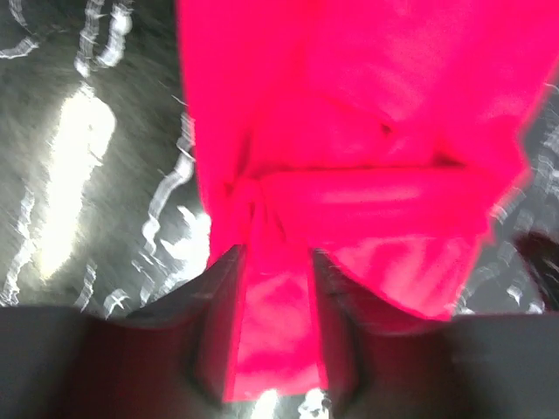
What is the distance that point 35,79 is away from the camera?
151 mm

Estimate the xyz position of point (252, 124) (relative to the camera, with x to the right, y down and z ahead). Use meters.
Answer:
(-0.014, -0.046, 0.176)

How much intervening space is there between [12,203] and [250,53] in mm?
138

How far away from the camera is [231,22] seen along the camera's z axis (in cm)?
15.9

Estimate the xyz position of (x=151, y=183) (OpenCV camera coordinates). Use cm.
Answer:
(-6.8, -1.5, 17.9)

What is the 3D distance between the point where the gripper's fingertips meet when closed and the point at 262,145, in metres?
0.063

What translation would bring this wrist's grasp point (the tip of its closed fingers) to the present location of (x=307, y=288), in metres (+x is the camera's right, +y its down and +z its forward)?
(0.018, 0.029, 0.067)

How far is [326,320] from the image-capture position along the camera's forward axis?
0.108 m

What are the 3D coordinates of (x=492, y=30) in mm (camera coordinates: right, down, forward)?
(121, -104, 193)

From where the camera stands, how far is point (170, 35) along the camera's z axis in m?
0.158

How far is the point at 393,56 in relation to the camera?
6.89 inches

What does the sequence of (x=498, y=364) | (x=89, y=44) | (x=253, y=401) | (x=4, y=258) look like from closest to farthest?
(x=498, y=364), (x=89, y=44), (x=4, y=258), (x=253, y=401)

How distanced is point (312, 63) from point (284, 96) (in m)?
0.021

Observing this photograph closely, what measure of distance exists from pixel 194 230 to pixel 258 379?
106mm

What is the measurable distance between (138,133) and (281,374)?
17.0 cm

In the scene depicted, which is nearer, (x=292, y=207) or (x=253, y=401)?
(x=292, y=207)

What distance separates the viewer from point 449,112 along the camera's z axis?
0.197 meters

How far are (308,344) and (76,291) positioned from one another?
0.470 feet

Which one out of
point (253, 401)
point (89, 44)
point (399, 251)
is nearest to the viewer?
point (89, 44)

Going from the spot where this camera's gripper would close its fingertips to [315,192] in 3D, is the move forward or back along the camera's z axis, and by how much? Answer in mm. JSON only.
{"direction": "forward", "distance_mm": 29}

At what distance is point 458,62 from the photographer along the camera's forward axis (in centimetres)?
19.1

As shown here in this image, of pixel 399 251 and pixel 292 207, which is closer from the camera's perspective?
pixel 292 207

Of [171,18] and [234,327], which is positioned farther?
[171,18]

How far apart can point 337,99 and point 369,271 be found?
0.344ft

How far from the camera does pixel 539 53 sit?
0.207 meters

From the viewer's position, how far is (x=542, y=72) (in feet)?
0.700

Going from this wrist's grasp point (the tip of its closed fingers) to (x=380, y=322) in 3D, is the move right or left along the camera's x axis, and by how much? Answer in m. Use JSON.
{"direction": "right", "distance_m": 0.023}
